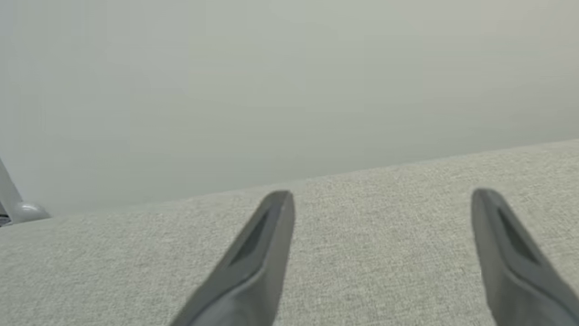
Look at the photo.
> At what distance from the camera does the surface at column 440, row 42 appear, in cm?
It's 52.6 cm away.
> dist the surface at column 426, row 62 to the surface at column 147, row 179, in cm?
Close to 39.3 cm.
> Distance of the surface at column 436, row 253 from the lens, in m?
The depth is 0.235 m.
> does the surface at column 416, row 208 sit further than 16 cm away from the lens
yes
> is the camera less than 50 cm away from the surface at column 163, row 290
yes
